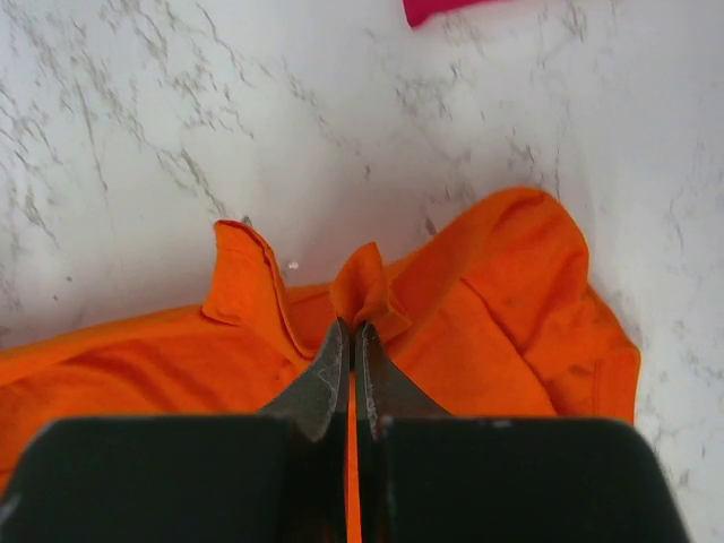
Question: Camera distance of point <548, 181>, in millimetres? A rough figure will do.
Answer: approximately 271 millimetres

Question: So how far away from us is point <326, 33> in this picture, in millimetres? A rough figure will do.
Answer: approximately 285 millimetres

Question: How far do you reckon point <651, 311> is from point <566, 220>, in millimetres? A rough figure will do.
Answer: approximately 82 millimetres

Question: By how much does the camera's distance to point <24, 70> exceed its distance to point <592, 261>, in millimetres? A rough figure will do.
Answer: approximately 63 millimetres

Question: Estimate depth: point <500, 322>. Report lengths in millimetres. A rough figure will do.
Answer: approximately 267 millimetres

